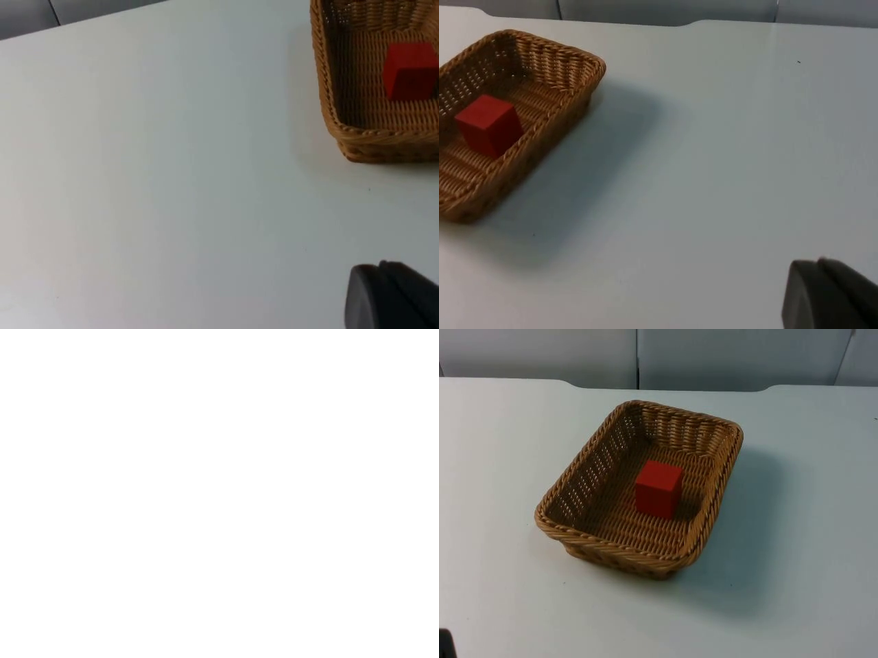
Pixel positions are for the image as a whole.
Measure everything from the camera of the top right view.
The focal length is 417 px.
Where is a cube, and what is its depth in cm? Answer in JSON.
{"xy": [489, 124], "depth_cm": 49.4}
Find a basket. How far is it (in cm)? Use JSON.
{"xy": [586, 85], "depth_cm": 53.8}
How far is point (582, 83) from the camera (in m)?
0.54
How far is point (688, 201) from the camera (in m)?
0.48
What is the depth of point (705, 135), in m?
0.56
